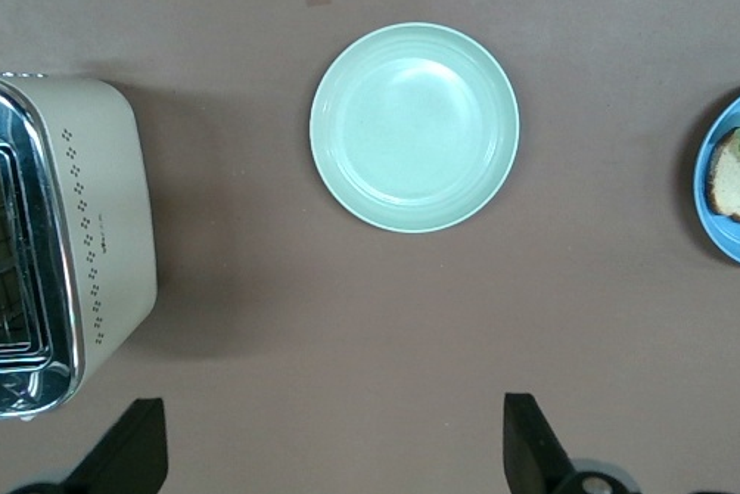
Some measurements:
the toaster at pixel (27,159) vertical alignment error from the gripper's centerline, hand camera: Up 2.5 inches
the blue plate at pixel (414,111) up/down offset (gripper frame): Up 4.2 inches
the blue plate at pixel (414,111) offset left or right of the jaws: Right 1.9 inches
